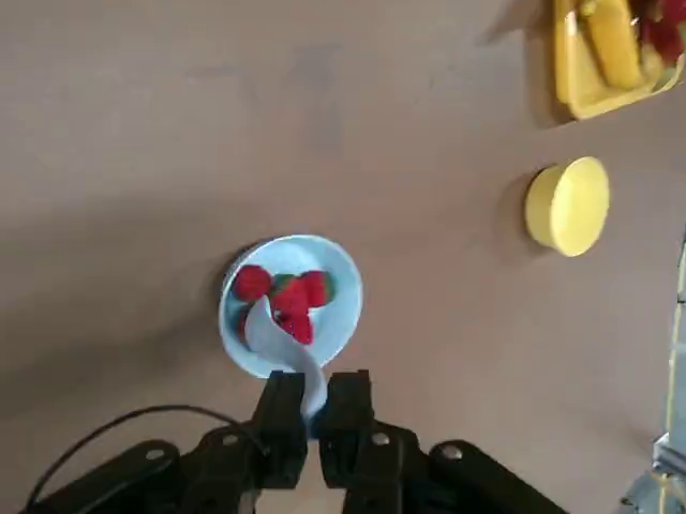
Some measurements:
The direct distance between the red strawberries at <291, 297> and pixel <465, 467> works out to 25 centimetres.
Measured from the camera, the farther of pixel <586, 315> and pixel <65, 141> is pixel <586, 315>.
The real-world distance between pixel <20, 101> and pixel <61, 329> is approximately 15 centimetres.
